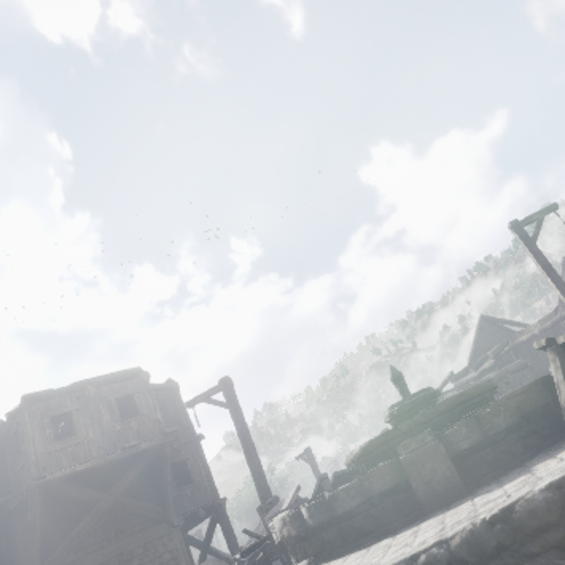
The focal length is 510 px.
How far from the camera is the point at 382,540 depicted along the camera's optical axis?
6.59 meters

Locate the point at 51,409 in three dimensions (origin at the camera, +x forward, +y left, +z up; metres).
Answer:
(20.23, 8.38, -4.42)

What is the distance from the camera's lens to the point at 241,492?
80.1m

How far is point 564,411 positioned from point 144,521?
19.2 meters

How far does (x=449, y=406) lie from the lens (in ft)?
27.4

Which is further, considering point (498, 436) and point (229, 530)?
point (229, 530)

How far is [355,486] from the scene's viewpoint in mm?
7177

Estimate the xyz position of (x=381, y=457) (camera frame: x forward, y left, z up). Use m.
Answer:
(8.82, -1.65, -2.76)

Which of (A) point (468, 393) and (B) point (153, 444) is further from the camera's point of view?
(B) point (153, 444)

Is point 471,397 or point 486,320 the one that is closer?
point 471,397

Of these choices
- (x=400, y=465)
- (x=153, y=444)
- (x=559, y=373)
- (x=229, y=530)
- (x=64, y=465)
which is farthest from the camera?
(x=229, y=530)

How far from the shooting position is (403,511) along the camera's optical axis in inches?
272

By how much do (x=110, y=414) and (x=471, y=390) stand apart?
1612 centimetres

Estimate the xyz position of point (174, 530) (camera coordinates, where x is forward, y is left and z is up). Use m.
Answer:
(22.07, 4.11, -9.39)

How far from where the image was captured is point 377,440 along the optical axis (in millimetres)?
8587

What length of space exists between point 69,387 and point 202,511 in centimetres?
761

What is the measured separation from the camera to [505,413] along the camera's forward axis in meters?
6.80

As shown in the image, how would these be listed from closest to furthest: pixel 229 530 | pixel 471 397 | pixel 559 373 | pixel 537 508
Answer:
pixel 537 508, pixel 559 373, pixel 471 397, pixel 229 530

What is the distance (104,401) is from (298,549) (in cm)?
1480

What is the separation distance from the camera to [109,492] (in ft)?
67.4

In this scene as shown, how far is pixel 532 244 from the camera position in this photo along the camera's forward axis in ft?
47.5

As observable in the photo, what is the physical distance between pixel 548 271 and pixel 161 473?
16.2 metres

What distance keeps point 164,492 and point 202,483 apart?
2375 millimetres
